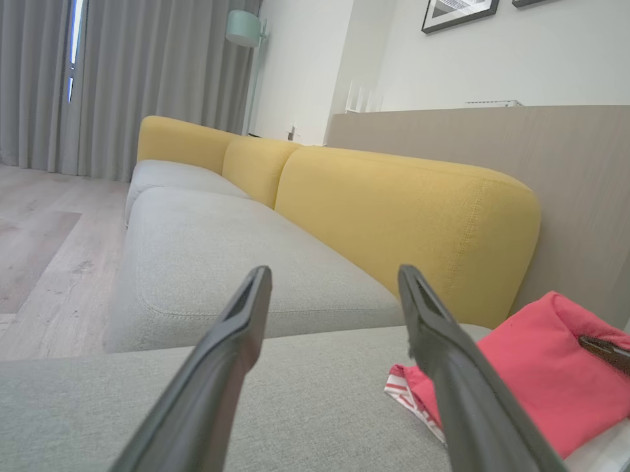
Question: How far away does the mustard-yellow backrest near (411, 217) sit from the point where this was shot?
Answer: approximately 31.3 inches

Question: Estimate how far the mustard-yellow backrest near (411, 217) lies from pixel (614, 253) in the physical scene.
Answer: approximately 18.1 inches

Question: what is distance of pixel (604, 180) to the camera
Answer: approximately 27.6 inches

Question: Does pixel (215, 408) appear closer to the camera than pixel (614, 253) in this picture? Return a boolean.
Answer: true

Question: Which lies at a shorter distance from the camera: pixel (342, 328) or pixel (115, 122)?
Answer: pixel (342, 328)

